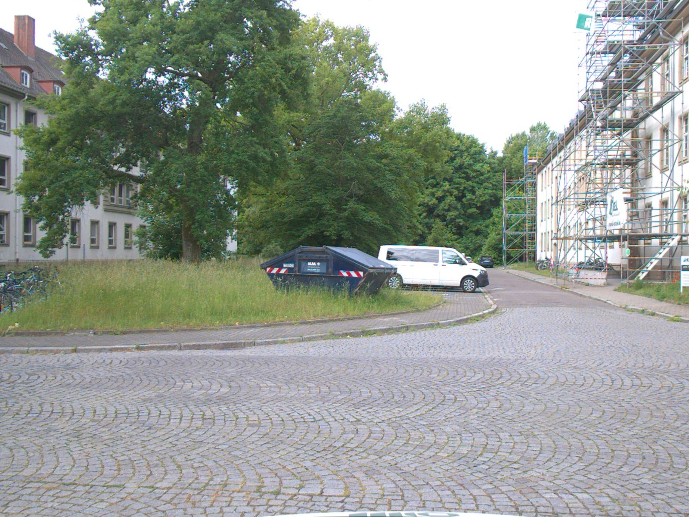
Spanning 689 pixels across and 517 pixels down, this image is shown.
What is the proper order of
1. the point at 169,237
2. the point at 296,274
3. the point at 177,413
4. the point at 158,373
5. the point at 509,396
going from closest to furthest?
the point at 177,413 → the point at 509,396 → the point at 158,373 → the point at 296,274 → the point at 169,237

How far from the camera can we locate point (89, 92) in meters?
35.4

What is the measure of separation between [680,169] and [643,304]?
12.2m

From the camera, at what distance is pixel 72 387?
8.08m

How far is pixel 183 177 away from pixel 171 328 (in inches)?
796

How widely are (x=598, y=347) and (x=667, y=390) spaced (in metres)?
3.76

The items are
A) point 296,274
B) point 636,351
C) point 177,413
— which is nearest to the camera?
point 177,413

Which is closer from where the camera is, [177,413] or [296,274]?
[177,413]

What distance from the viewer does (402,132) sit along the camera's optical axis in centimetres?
6001

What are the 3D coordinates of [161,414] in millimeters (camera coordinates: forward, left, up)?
(6704, 1747, -1415)

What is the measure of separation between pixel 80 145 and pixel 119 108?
3869 mm

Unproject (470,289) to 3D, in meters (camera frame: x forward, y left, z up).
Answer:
(31.25, -5.72, -1.35)

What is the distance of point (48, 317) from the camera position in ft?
47.7

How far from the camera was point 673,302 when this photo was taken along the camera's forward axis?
22.5 meters

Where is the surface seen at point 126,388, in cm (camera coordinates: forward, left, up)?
(799, 248, -141)

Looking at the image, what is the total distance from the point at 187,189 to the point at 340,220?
61.0 feet

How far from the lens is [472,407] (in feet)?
22.8

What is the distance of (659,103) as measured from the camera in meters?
33.0

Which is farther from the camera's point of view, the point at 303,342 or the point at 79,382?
the point at 303,342

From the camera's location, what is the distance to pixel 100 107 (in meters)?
32.0

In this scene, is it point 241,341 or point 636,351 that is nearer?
point 636,351

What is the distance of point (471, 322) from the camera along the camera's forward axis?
17.5m

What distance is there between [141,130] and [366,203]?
63.4ft
